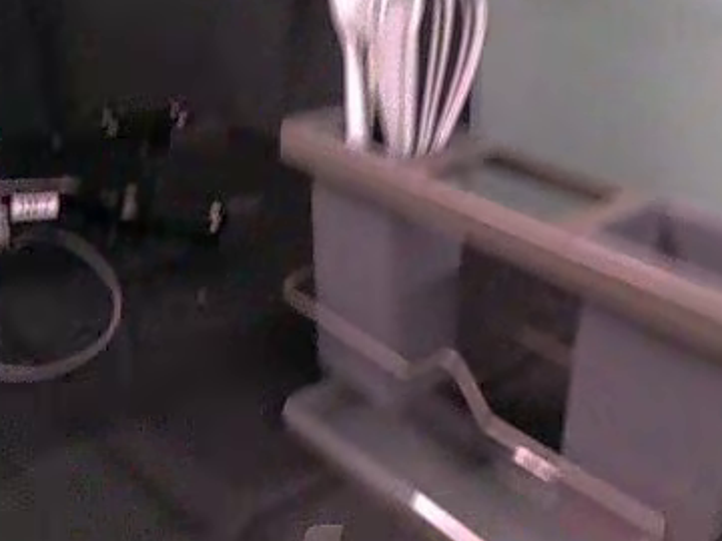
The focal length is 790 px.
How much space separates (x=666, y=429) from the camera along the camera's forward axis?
0.242m

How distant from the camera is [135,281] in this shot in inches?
21.80

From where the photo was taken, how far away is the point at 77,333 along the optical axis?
0.501m

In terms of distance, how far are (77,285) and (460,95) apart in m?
0.334

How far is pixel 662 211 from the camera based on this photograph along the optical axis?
264 mm

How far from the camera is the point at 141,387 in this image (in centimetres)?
45.0

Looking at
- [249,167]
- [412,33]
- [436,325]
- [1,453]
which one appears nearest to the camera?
[412,33]

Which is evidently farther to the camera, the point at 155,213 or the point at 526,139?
the point at 526,139

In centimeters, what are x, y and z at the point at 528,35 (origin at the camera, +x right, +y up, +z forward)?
(19.6, 27.6, 90.3)

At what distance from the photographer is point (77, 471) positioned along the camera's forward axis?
394mm

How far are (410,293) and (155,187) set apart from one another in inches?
6.67

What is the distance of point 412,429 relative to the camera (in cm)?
40.0

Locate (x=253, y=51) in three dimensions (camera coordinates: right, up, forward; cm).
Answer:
(-12.2, 25.3, 92.4)

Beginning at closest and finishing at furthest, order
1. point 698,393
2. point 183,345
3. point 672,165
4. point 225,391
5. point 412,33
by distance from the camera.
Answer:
point 698,393 → point 412,33 → point 225,391 → point 183,345 → point 672,165

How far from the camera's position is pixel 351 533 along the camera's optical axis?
1.159 ft

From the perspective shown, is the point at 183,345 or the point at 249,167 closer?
the point at 183,345

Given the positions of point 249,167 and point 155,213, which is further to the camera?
point 249,167

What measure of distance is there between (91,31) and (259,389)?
548mm

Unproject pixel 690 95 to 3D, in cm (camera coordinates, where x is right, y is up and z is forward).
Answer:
(33.6, 17.9, 77.1)

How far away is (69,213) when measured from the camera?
425 millimetres

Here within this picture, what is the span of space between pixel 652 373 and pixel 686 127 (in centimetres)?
62.7

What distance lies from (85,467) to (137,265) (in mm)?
201

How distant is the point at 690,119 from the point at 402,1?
568 millimetres
